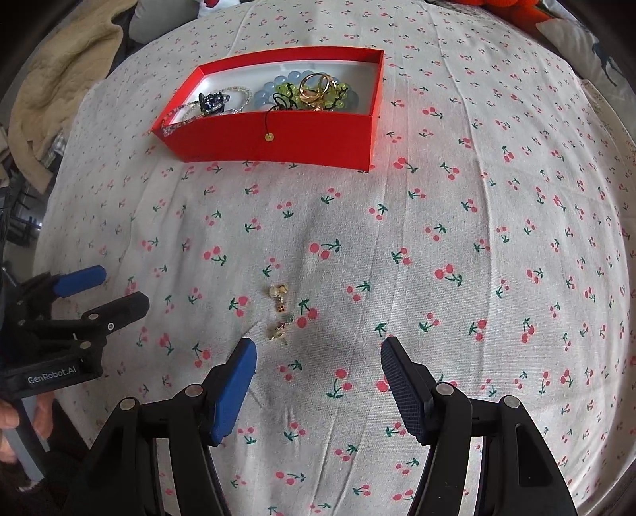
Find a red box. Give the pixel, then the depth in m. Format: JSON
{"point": [277, 138], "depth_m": 0.146}
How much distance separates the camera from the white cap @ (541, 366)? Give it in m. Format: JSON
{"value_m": null}
